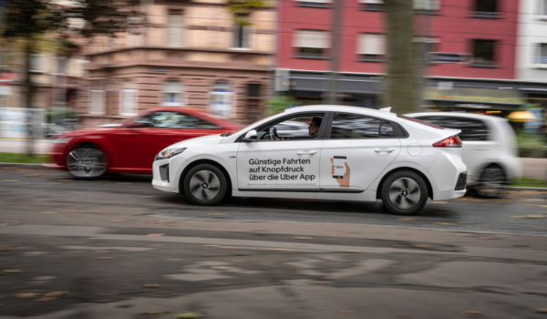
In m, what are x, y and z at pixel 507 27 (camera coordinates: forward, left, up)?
(30.72, -12.01, 6.77)

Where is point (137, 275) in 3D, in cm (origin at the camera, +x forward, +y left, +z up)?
(469, 107, -91)

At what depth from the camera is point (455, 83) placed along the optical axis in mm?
30438

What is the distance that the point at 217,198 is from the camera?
849cm

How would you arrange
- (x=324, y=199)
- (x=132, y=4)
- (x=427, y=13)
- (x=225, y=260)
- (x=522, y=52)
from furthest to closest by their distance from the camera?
(x=522, y=52) → (x=427, y=13) → (x=132, y=4) → (x=324, y=199) → (x=225, y=260)

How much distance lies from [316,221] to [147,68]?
24.5 meters

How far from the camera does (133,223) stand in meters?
7.05

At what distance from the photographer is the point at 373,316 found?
3.88m

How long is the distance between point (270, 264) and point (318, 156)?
329 centimetres

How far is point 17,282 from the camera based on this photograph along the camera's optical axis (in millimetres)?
4445

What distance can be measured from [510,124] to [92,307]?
28.0 m

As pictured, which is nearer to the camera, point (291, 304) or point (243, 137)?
point (291, 304)

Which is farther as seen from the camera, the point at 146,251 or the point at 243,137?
the point at 243,137

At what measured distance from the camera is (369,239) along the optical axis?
21.2 feet

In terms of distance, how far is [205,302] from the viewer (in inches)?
161

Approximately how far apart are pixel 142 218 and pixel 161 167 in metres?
1.43

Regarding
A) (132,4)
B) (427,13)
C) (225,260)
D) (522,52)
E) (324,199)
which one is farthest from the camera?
(522,52)

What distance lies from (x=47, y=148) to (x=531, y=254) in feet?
61.3

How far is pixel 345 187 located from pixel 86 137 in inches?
222

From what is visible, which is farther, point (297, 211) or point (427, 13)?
point (427, 13)

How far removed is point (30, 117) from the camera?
17078 mm

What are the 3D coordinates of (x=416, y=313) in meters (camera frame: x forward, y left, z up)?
(3.98, -0.95, -1.02)

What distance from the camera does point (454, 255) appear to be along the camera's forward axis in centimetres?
575
